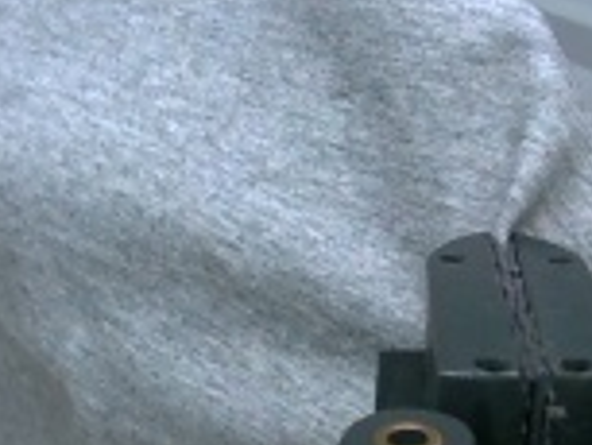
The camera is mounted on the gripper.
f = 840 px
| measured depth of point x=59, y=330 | 18 cm |
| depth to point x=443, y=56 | 16 cm |
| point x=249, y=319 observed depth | 16 cm |
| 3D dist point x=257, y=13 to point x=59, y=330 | 8 cm |
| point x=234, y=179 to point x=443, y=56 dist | 5 cm |
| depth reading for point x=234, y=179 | 17 cm |
